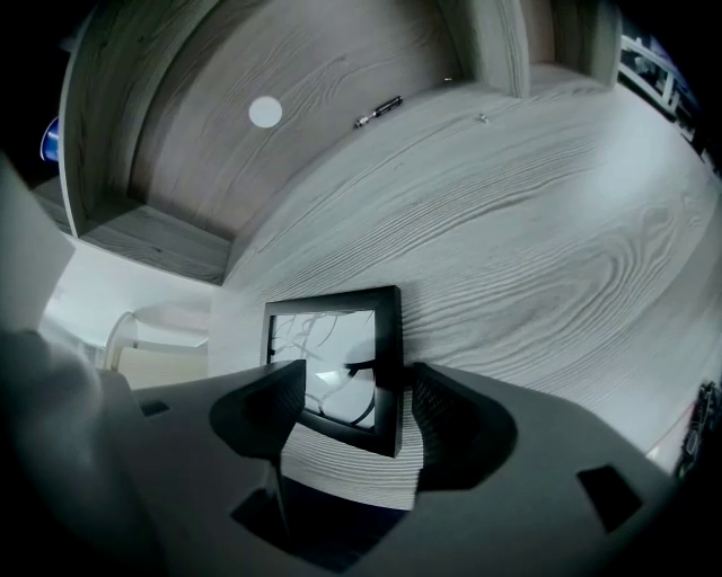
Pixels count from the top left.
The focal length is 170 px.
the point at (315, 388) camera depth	13.3 centimetres
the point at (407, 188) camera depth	14.5 centimetres
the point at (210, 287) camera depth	36.3 centimetres
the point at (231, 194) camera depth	28.3 centimetres
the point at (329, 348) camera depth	13.8 centimetres
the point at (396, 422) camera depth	9.3 centimetres
